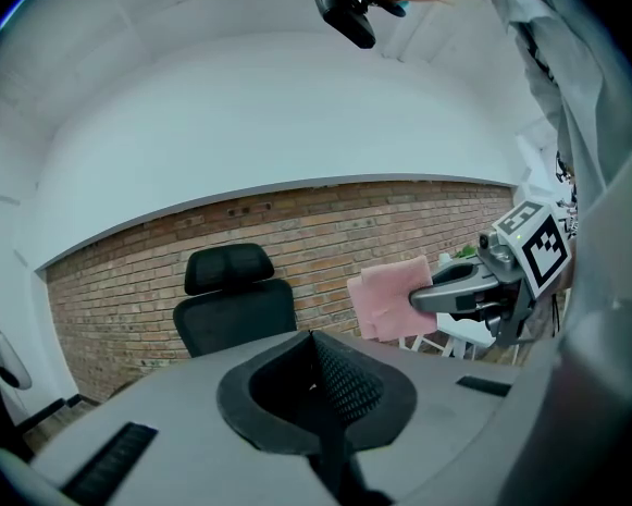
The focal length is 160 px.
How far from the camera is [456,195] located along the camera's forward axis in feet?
3.725

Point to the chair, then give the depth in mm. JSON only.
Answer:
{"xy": [234, 303], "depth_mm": 672}

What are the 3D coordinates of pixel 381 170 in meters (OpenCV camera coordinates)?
(0.366, -0.461, 0.822)

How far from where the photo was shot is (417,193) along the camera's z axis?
3.420ft

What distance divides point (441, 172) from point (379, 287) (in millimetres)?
1242

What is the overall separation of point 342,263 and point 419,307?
72.0cm

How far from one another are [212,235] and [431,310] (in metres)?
0.944

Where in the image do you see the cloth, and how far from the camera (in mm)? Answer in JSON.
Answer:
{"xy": [395, 298], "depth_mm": 201}

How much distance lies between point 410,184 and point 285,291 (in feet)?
3.632

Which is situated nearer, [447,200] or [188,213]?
[188,213]

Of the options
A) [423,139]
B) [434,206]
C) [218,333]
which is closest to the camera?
[218,333]

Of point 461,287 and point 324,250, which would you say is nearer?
point 461,287

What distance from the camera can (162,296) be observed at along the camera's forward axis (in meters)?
0.704

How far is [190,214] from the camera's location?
768mm

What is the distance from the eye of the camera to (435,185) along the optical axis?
1.089 metres

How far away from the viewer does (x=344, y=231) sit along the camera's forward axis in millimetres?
918

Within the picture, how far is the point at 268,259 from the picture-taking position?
0.695 m

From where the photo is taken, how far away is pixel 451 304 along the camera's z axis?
15.3 cm

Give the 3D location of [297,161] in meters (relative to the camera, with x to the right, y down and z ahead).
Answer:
(-0.089, -0.450, 0.736)
